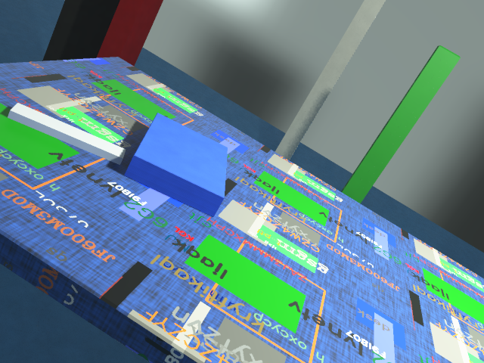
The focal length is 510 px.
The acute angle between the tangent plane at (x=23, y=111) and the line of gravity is 89°.
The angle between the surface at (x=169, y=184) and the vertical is 0°.
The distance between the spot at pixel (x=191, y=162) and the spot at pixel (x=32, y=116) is 7.9 inches.
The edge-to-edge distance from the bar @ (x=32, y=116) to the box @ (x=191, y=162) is 0.4 inches.
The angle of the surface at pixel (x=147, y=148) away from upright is 90°.
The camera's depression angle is 20°.
